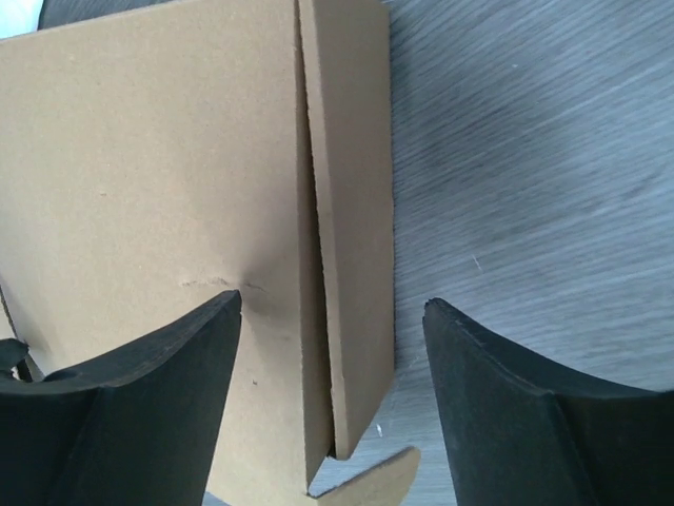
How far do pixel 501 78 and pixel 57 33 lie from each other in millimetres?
170

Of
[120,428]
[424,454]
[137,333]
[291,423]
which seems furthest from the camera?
[424,454]

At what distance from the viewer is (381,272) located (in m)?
0.186

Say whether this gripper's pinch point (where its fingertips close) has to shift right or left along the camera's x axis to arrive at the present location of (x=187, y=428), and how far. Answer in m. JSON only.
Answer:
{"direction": "left", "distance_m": 0.033}

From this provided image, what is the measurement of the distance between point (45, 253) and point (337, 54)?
200 millimetres

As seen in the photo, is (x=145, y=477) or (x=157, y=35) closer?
(x=145, y=477)

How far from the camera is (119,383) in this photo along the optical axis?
69 mm

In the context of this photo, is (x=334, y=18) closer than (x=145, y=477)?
No

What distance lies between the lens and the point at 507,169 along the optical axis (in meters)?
0.165

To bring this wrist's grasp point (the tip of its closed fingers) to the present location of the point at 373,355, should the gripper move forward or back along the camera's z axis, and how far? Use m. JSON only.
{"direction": "forward", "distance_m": 0.038}

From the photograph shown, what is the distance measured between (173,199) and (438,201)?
11.0 centimetres

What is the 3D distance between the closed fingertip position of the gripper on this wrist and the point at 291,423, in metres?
0.053

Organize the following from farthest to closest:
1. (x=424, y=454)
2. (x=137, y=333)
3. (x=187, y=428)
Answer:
(x=424, y=454)
(x=137, y=333)
(x=187, y=428)

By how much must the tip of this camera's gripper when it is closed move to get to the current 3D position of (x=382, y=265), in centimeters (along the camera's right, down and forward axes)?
(2.3, -1.2, 3.7)

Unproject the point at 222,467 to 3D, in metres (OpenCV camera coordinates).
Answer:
(-0.057, 0.105, 0.201)

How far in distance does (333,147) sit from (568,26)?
9.4cm

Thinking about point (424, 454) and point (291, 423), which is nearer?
point (291, 423)

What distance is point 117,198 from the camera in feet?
0.564

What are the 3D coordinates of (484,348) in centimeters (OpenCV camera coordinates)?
(3.3, 2.2, 9.4)

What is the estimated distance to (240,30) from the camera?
0.120 meters

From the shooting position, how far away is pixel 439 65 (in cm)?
16.4

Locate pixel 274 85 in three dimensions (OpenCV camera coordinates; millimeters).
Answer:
(-18, -48, 118)

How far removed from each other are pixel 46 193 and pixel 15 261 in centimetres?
8.2

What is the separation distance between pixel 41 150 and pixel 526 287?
0.229 metres

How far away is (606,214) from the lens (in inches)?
6.07

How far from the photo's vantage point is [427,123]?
0.174m

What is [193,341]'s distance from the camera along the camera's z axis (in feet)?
0.328
